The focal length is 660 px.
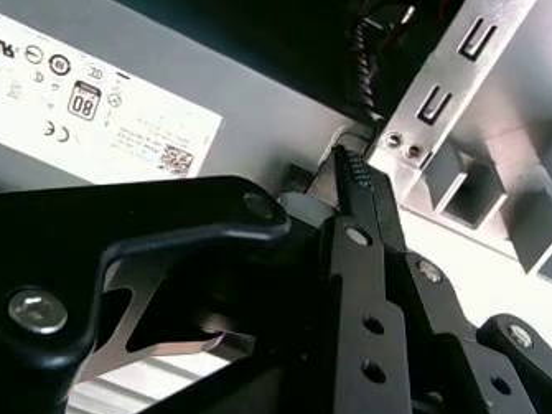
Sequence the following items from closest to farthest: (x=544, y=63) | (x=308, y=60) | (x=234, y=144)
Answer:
(x=234, y=144) < (x=308, y=60) < (x=544, y=63)

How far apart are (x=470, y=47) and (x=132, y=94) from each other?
104mm

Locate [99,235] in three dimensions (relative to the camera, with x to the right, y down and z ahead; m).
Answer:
(-0.025, 0.004, 0.093)

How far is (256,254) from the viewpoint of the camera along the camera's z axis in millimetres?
113

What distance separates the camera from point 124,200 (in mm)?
102

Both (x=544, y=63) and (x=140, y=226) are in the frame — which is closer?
(x=140, y=226)

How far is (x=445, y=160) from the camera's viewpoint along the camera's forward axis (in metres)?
0.360

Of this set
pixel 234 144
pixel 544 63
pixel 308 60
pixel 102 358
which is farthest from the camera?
pixel 544 63

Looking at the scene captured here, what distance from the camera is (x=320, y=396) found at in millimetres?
78

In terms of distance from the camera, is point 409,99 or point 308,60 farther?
point 308,60

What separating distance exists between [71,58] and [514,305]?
33.6 centimetres

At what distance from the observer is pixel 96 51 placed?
0.670 ft

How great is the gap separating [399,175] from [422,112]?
0.021 meters

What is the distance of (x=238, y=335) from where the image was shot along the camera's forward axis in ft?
0.386

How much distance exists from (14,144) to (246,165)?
3.07 inches

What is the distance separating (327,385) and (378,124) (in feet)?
0.454

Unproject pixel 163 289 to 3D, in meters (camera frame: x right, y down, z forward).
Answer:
(-0.018, 0.014, 0.109)

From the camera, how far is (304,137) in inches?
8.35

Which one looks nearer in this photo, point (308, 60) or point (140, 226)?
point (140, 226)

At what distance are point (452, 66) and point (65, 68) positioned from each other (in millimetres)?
118

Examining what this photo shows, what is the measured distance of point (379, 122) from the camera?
206mm

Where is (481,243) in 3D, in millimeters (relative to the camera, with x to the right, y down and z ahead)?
(131, 23, 408)

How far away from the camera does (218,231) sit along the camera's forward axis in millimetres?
106
